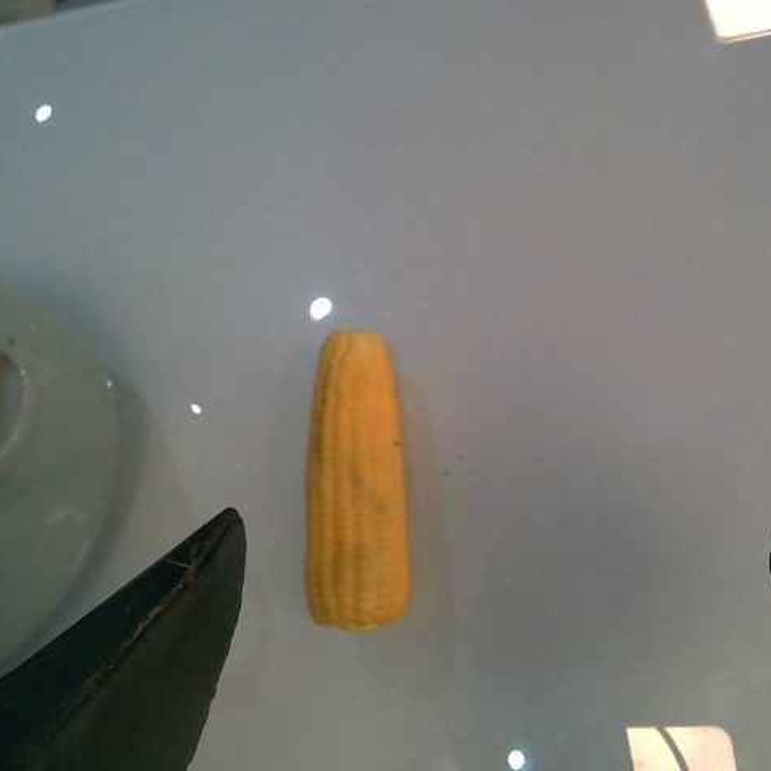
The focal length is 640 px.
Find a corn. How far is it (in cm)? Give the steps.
Pixel: (358, 479)
Opposite edges: (358, 331), (358, 630)
Apparent size = 630 − 331 = 299 px
True size ≈ 15.0 cm
Depth = focal length × true size / apparent size = 640 × 15.0 / 299 = 32.1 cm
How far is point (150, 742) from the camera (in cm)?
7.5
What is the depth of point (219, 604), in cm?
9.0
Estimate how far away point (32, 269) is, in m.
0.464
